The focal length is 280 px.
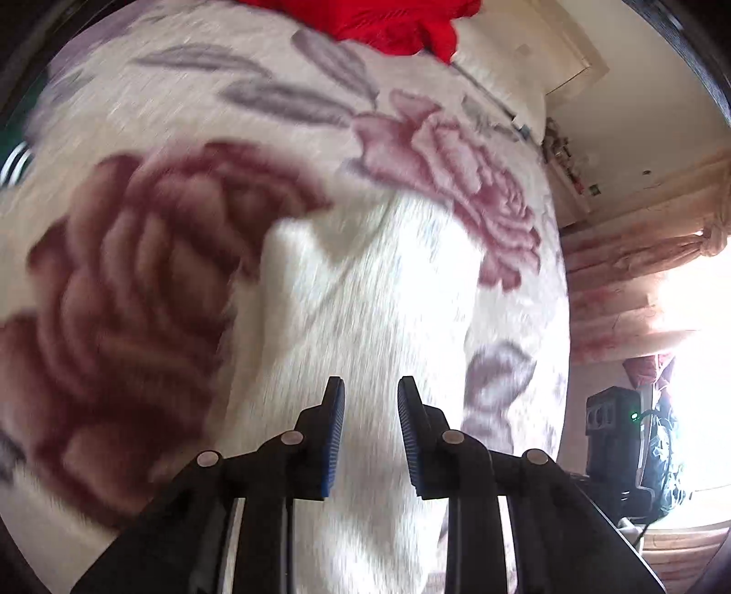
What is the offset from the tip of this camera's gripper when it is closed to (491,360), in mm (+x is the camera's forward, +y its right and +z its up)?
(253, 188, -45)

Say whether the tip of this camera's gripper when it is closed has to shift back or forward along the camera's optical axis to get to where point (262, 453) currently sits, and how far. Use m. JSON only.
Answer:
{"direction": "back", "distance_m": 0.057}

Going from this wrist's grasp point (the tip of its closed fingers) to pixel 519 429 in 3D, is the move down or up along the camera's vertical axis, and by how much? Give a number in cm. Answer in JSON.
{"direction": "down", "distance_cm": 17.6}

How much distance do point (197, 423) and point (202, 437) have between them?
1.2 cm

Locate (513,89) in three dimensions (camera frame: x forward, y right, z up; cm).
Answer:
(65.5, 52.0, 76.9)

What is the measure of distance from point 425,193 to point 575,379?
4.406 feet

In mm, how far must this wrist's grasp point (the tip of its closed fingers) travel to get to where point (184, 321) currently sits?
162

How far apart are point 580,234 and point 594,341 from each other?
24.52 inches

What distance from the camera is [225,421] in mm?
188

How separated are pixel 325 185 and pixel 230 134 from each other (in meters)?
0.13

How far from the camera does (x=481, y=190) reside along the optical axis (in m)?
0.47

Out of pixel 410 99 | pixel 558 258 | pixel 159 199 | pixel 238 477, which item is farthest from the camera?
pixel 558 258

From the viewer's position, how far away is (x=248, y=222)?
9.13 inches

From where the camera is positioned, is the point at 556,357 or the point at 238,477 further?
the point at 556,357

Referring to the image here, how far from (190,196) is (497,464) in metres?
0.28

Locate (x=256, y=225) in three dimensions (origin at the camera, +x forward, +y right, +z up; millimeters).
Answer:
(236, -101, 75)

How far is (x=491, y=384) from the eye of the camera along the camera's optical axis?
37.6cm

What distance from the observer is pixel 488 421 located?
14.17 inches

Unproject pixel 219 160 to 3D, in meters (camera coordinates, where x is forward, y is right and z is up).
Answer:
(0.224, -0.148, 0.148)

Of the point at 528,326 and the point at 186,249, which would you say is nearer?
the point at 186,249

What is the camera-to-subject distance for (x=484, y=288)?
40.6 cm

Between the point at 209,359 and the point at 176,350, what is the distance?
0.03m

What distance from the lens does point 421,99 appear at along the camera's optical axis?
44.5 centimetres

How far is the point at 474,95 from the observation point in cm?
59.1

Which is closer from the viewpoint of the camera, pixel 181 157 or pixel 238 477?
pixel 238 477

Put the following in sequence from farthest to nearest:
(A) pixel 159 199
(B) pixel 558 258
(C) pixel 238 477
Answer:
(B) pixel 558 258 > (A) pixel 159 199 > (C) pixel 238 477

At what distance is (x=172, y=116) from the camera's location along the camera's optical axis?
195 mm
